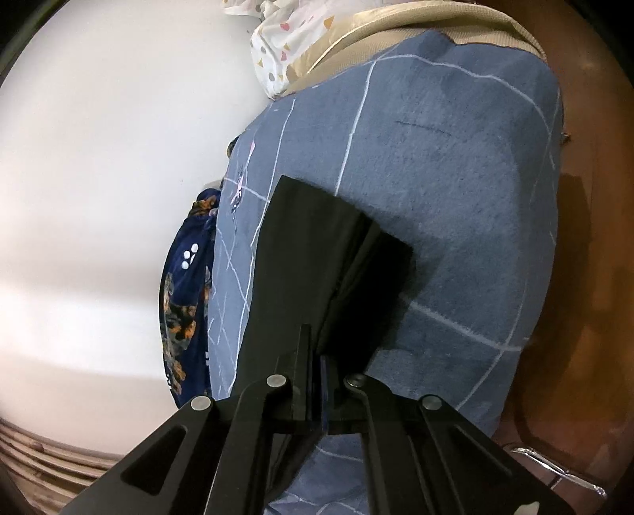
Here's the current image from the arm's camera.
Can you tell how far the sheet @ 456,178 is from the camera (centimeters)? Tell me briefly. The distance from the camera to the sheet @ 456,178 is 8 cm.
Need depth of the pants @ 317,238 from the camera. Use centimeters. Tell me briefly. The estimated depth of the pants @ 317,238 from the camera is 14 cm.
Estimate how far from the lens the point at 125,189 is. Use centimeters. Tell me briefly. In this image, the depth of the point at 125,189 is roughly 54 cm.
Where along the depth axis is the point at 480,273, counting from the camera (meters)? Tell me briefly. From where the picture was taken, the point at 480,273 is about 0.08 m away.
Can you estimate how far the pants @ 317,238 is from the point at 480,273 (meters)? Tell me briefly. Between the point at 480,273 and the pants @ 317,238, the distance is 0.09 m.
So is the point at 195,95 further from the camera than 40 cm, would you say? Yes
